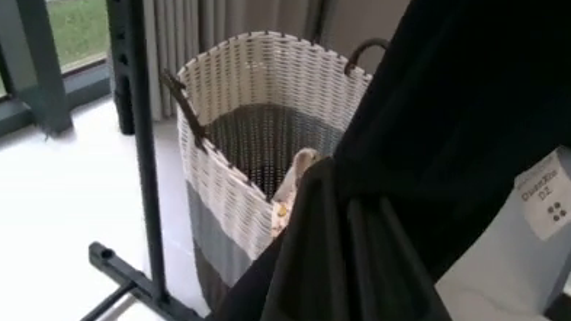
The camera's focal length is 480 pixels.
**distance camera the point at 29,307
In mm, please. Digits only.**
980

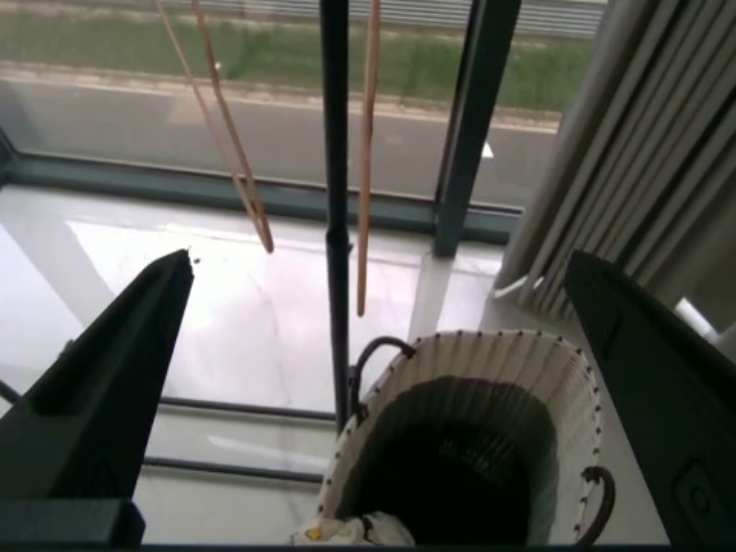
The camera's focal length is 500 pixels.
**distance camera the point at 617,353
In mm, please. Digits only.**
164

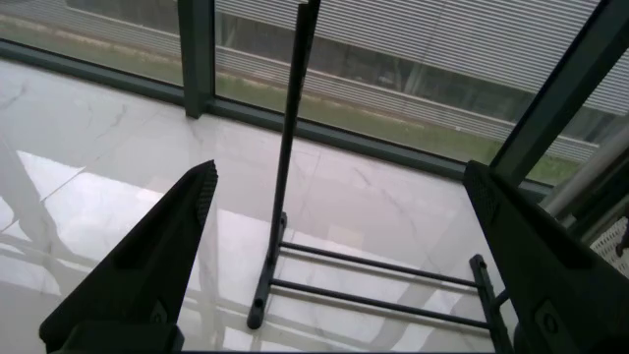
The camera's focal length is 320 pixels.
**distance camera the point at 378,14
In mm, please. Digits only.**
1252

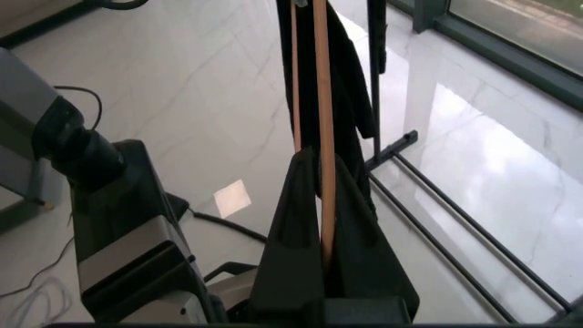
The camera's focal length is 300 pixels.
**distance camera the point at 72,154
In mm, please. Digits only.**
443

